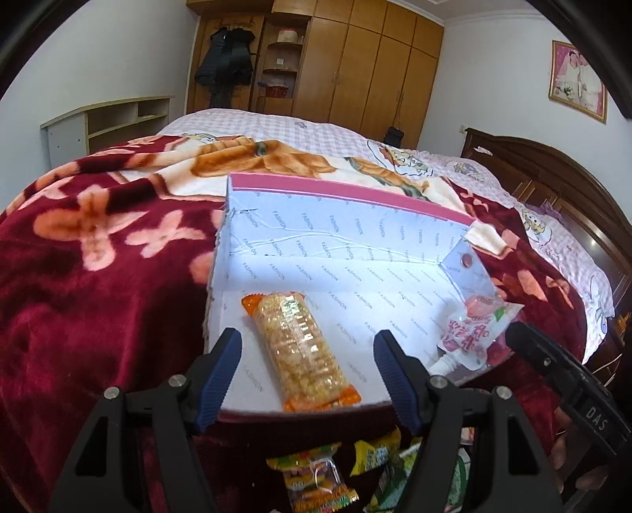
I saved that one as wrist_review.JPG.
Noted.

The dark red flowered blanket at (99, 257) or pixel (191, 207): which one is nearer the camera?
the dark red flowered blanket at (99, 257)

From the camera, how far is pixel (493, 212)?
24.6 inches

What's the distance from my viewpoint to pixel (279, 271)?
9.2 inches

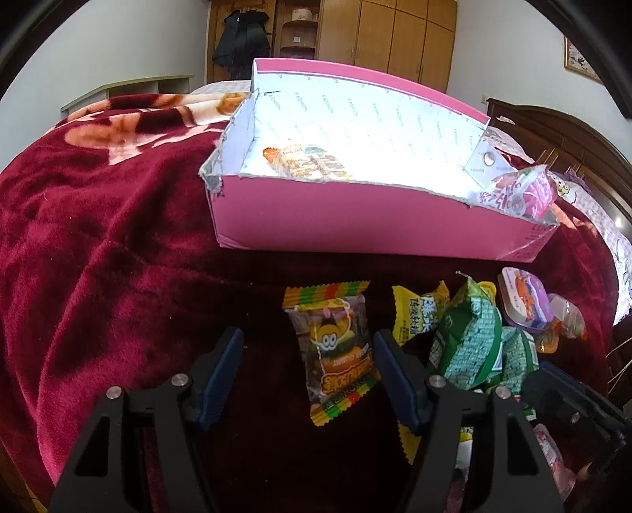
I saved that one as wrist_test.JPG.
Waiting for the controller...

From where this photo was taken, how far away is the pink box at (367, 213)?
4.3 inches

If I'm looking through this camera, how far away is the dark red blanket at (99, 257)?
4.0 inches

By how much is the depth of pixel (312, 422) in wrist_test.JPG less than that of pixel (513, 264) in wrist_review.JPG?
11.3 inches

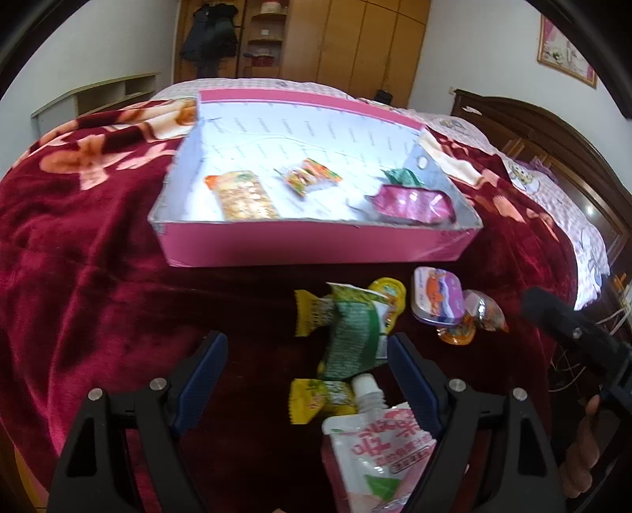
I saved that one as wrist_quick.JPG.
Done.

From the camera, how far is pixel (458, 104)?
59.3 inches

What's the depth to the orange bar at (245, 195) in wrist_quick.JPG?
7.3 inches

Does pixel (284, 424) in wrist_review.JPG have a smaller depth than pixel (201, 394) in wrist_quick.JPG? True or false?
false

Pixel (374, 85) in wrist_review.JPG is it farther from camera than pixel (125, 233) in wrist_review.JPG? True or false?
true

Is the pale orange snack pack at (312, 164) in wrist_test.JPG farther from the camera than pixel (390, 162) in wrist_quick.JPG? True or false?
false

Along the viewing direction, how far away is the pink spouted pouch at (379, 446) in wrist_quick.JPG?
3.7 inches

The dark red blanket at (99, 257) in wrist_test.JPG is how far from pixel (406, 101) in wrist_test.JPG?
11.6 inches

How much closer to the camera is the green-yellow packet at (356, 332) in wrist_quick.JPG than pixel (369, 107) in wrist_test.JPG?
2.7 inches

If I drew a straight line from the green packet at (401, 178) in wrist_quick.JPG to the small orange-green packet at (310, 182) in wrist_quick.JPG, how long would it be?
4.5 inches

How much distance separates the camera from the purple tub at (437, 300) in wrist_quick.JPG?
6.9 inches

